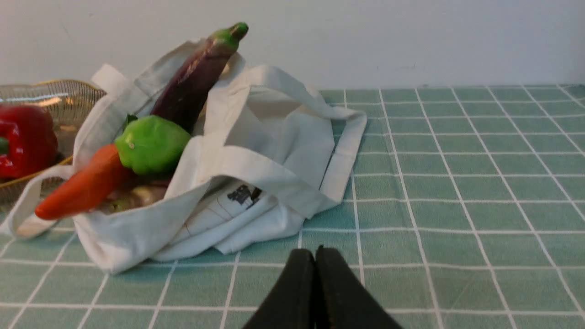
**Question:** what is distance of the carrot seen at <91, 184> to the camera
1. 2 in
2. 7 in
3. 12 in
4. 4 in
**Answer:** 3. 12 in

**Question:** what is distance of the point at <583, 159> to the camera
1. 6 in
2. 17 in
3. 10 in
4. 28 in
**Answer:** 2. 17 in

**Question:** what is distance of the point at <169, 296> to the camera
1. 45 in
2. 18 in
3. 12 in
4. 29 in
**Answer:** 3. 12 in

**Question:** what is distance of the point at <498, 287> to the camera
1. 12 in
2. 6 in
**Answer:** 1. 12 in

